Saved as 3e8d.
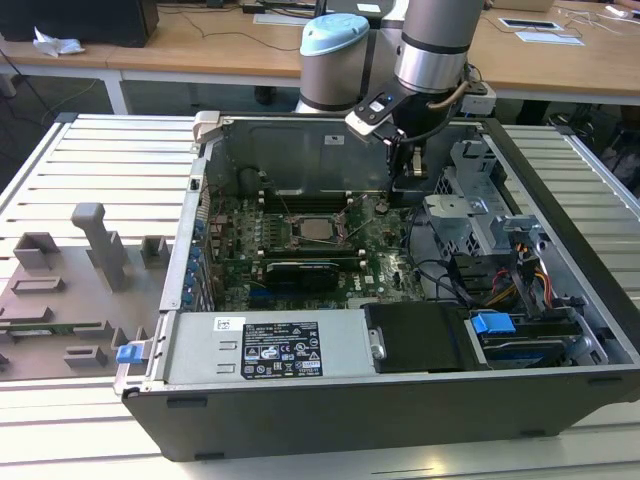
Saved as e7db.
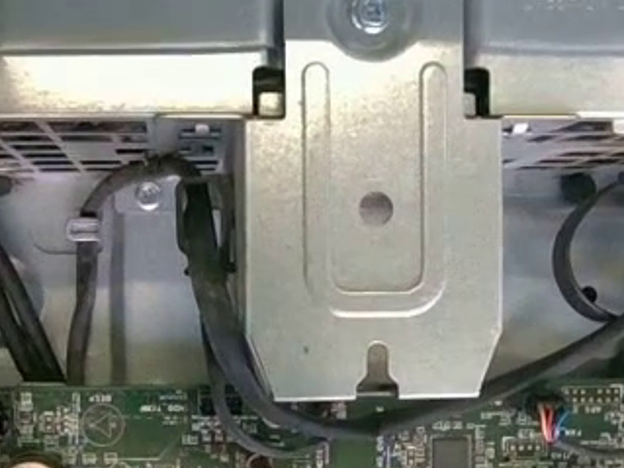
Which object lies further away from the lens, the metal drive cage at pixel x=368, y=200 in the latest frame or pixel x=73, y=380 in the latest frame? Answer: pixel x=73, y=380 in the latest frame
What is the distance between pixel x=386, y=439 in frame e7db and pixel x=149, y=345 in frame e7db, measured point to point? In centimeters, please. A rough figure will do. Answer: 8
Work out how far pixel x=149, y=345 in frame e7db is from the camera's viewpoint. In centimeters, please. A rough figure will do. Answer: 23
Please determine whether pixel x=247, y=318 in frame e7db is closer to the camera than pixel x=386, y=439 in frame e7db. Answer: yes
